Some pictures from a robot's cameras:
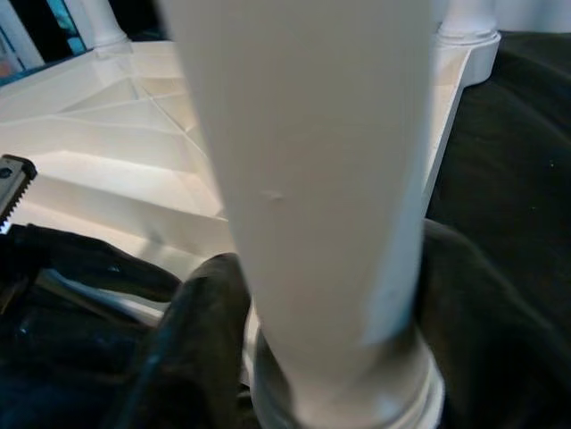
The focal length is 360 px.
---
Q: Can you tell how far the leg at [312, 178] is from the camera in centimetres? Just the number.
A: 5.4
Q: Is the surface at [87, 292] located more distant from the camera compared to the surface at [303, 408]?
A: yes
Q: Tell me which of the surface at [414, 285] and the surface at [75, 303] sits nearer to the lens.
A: surface at [414, 285]
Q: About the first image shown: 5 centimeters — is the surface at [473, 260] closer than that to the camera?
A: no
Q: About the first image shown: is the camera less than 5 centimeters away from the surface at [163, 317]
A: no
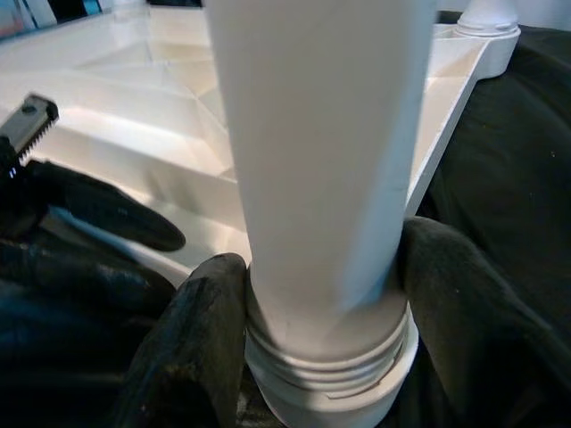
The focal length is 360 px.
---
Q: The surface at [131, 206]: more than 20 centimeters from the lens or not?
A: no
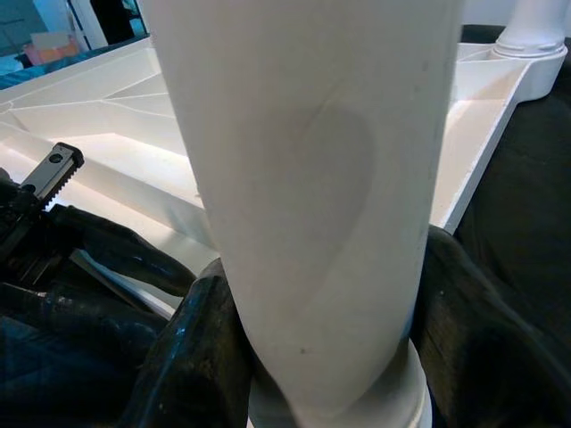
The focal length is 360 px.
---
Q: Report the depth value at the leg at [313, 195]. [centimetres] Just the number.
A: 5.1
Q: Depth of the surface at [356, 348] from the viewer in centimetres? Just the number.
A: 6.2
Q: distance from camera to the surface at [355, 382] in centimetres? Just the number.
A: 6.6
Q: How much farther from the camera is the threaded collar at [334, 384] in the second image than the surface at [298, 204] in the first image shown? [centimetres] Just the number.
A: 3.1
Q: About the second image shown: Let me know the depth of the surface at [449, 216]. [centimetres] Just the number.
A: 20.4
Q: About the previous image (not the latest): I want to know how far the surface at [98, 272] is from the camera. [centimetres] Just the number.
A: 12.1
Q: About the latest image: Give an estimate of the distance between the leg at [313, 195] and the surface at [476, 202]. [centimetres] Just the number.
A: 24.2
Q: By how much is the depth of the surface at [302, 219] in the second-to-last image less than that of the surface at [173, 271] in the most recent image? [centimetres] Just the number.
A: 8.9
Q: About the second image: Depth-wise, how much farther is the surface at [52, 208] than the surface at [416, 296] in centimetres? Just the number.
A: 7.2
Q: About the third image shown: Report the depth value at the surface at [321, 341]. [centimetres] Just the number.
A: 6.0
